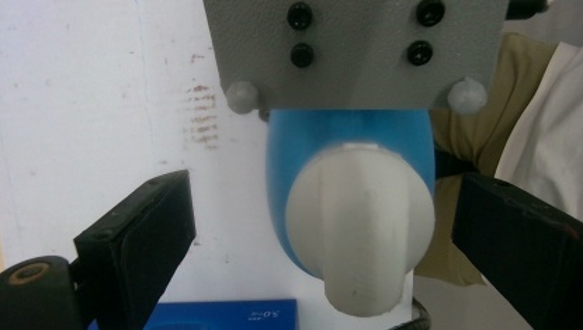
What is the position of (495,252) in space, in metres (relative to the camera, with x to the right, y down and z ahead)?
(0.055, 0.023, 0.081)

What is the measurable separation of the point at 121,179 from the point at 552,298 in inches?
15.24

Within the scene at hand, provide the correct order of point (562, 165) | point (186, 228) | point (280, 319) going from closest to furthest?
point (186, 228) → point (280, 319) → point (562, 165)

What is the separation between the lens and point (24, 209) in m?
0.367

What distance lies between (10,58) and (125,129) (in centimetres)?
14.7

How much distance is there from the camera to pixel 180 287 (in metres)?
0.372

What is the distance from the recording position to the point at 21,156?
0.357m

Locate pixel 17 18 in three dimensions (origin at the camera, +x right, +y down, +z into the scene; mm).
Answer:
(-299, -160, 333)

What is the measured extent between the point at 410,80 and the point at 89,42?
38.6cm

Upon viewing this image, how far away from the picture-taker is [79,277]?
6.3cm

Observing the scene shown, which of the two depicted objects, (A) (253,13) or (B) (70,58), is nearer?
(A) (253,13)

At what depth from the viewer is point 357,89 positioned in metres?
0.065

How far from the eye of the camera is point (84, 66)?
0.338 m

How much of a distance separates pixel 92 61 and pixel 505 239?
0.403 metres

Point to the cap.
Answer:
[360,228]

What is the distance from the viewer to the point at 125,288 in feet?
0.212

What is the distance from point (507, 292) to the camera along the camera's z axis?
7.8cm
